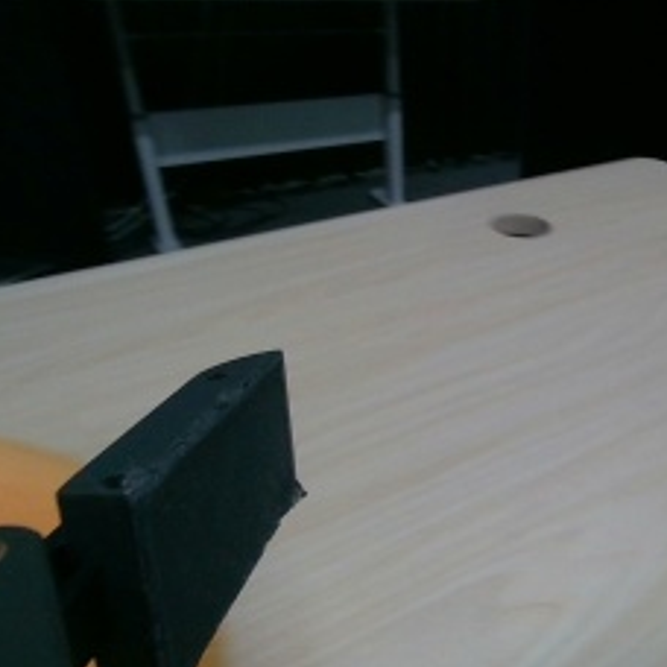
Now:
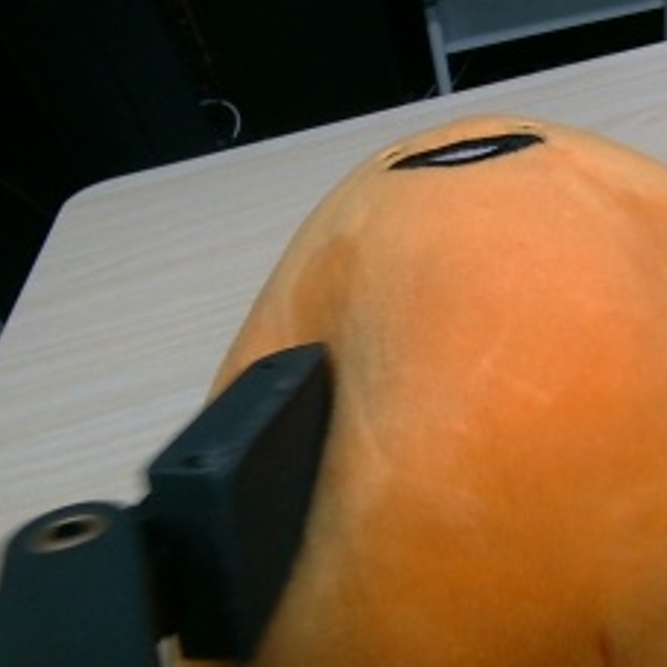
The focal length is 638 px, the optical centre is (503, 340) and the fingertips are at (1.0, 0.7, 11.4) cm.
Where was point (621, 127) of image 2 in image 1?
[226, 322]
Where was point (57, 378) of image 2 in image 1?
out of view
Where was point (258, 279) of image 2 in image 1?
out of view
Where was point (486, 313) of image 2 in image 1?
out of view
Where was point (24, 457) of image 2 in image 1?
out of view
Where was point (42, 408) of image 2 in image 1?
out of view
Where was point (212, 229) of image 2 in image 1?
out of view
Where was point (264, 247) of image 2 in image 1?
out of view
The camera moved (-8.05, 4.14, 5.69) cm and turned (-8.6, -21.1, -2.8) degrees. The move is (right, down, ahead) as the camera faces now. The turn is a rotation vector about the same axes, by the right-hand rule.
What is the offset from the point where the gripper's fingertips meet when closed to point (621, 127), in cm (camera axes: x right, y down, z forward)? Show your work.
In image 1: (226, 322)
Lens distortion: small
Without the rotation = (226, 322) rotated by (8.6, 21.1, 2.8) degrees = (478, 222)
Parallax in x = 478 - 621 = -143 px
Pixels from centre = 478 - 503 = -25 px
Depth = (focal length * move right - pixels from centre * move ahead) / parallax = (638 * (-8.05) - (-25) * 5.69) / (-143) = (-5135.9 - (-142.25)) / (-143) = -4993.65 / (-143) = 34.9 cm
Right of the camera = (x - centre x) * depth / focal length = (621 - 503) * 34.9 / 638 = 6.5 cm
Down from the camera = (y - centre y) * depth / focal length = (127 - 340) * 34.9 / 638 = -11.7 cm
From the fingertips = (right, down, depth) - fingertips = (6.5, -11.7, 34.9) - (1.0, 0.7, 11.4) = (5.5, -12.4, 23.5) cm
Between the fingers? no
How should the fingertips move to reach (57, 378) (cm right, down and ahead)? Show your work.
In image 1: out of view, so can't triangulate
Depth: about 24.4 cm
Right of the camera: about -17.3 cm
Down from the camera: about 1.5 cm
From the fingertips = (right, down, depth) - fingertips = (-17.3, 1.5, 24.4) - (1.0, 0.7, 11.4) = (-18.3, 0.8, 13.0) cm
Between the fingers? no
